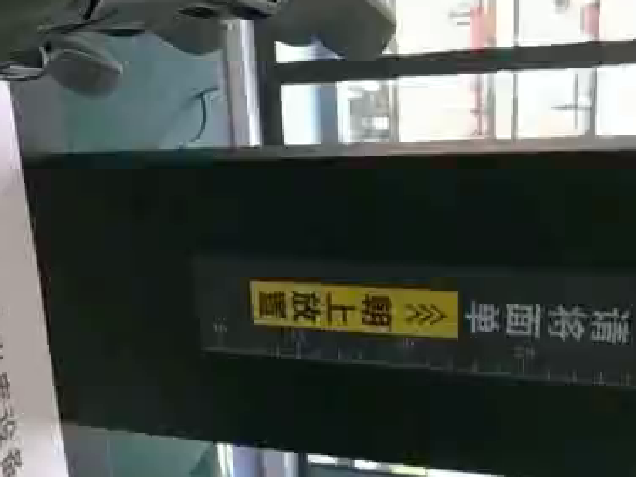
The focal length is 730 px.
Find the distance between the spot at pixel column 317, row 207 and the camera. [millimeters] approximately 276 mm
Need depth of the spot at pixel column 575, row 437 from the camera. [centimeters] approximately 27.6 cm
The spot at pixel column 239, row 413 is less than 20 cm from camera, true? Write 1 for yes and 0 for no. 0
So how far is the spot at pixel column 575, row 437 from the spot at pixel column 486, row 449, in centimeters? approximately 3.2 cm
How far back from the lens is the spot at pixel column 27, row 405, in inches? approximately 12.3 in
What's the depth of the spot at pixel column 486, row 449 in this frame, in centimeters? approximately 28.7 cm
